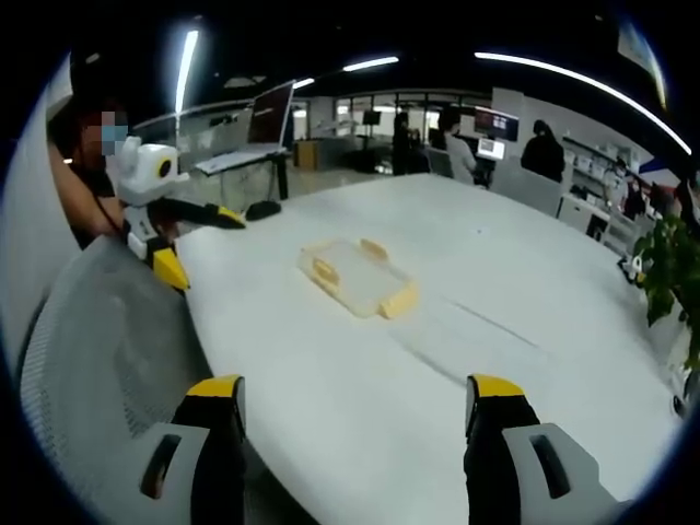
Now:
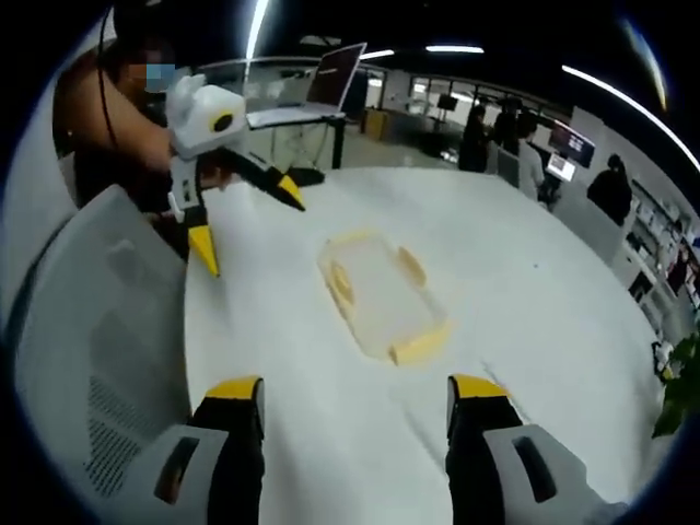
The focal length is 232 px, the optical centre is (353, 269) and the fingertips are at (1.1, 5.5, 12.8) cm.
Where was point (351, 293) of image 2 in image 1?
[335, 276]
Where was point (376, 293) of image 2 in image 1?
[352, 275]
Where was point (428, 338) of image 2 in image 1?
[403, 296]
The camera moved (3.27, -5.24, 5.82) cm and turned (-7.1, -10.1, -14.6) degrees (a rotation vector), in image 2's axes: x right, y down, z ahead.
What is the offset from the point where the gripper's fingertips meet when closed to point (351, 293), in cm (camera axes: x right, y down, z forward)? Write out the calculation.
In image 1: (335, 276)
Lens distortion: small
With the camera's turn undone = (335, 276) rotated by (7.1, 10.1, 14.6) degrees = (378, 248)
Shift in y = 248 − 293 = -45 px
Pixels from centre = 248 − 269 = -21 px
Depth = (focal length × move down − pixels from centre × move ahead) / shift = (232 × (-5.24) − (-21) × 5.82) / (-45) = (-1215.68 − (-122.22)) / (-45) = -1093.46 / (-45) = 24.3 cm
Right of the camera = (x − centre x) × depth / focal length = (351 − 353) × 24.3 / 232 = -0.2 cm
Down from the camera = (y − centre y) × depth / focal length = (293 − 269) × 24.3 / 232 = 2.5 cm
Offset = (right, down, depth) − fingertips = (-0.2, 2.5, 24.3) − (1.1, 5.5, 12.8) = (-1.3, -3.0, 11.5) cm
Between the fingers? no
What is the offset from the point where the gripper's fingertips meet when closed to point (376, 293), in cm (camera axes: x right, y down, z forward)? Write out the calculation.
In image 1: (352, 275)
Lens distortion: small
With the camera's turn undone = (352, 275) rotated by (7.1, 10.1, 14.6) degrees = (395, 251)
Shift in y = 251 − 293 = -42 px
Pixels from centre = 251 − 269 = -18 px
Depth = (focal length × move down − pixels from centre × move ahead) / shift = (232 × (-5.24) − (-18) × 5.82) / (-42) = (-1215.68 − (-104.76)) / (-42) = -1110.92 / (-42) = 26.5 cm
Right of the camera = (x − centre x) × depth / focal length = (376 − 353) × 26.5 / 232 = 2.6 cm
Down from the camera = (y − centre y) × depth / focal length = (293 − 269) × 26.5 / 232 = 2.7 cm
Offset = (right, down, depth) − fingertips = (2.6, 2.7, 26.5) − (1.1, 5.5, 12.8) = (1.5, -2.8, 13.7) cm
Between the fingers? no
